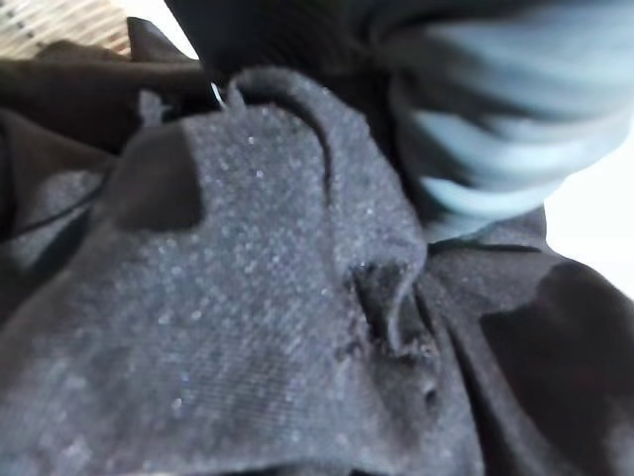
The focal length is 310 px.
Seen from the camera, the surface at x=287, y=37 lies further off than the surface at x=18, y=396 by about 3.6 cm.
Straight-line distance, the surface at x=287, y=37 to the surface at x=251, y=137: 3.6 cm.
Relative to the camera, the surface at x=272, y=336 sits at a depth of 5.0 cm.
